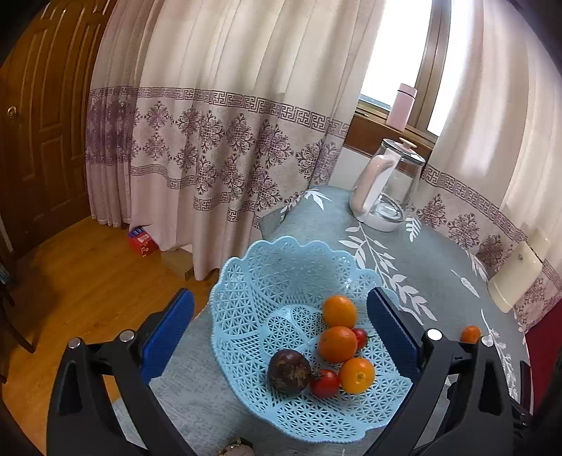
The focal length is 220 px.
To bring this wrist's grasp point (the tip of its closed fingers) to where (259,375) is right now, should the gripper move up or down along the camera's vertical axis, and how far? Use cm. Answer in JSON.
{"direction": "down", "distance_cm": 8.9}

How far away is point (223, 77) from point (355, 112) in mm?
432

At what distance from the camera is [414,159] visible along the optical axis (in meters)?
0.365

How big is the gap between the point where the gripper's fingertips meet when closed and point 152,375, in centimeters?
8.9

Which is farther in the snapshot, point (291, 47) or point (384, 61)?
point (384, 61)

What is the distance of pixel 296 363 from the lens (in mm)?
154

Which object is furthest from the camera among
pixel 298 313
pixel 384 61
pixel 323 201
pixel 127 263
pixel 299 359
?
pixel 127 263

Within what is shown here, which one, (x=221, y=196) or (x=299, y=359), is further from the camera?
(x=221, y=196)

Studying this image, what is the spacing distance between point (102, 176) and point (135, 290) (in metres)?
0.703

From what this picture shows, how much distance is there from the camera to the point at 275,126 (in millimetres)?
616

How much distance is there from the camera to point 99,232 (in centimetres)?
108.3

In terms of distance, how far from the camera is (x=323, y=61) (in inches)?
18.42

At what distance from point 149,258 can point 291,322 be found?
115.1 centimetres

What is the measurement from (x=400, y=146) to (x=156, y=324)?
19.63 inches

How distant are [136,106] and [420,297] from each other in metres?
1.204

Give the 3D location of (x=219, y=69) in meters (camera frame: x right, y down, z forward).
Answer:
(-0.186, -0.505, 0.527)

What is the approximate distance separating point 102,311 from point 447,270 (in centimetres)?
132.7

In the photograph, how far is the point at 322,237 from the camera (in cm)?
35.6

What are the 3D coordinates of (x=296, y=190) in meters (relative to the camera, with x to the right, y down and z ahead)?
(0.056, -0.123, 0.679)

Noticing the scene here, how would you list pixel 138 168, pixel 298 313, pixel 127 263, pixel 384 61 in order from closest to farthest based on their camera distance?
pixel 298 313 < pixel 384 61 < pixel 138 168 < pixel 127 263

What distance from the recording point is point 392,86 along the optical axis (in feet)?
1.943

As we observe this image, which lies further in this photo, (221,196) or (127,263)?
(127,263)

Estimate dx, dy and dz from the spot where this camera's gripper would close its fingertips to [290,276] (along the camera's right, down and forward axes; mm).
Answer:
(14, 20, 117)

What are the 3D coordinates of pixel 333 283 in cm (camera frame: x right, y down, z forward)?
(6.8, 6.7, 25.7)

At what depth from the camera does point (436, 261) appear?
15.77 inches

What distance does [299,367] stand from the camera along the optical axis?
0.153 metres

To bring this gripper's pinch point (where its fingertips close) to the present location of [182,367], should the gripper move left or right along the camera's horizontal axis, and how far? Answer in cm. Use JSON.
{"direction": "left", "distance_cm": 8.7}
